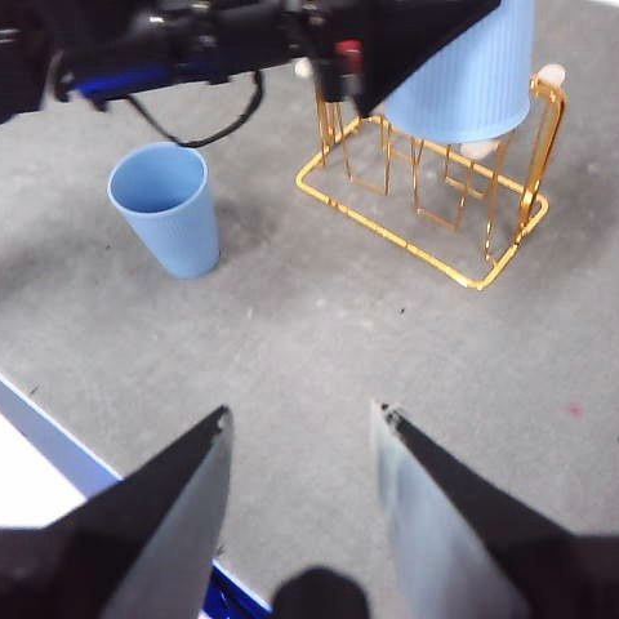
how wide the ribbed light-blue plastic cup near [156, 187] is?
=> 7.1 centimeters.
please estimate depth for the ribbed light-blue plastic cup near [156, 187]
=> 53.0 centimeters.
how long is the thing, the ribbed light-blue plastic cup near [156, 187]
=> 11.7 centimeters.
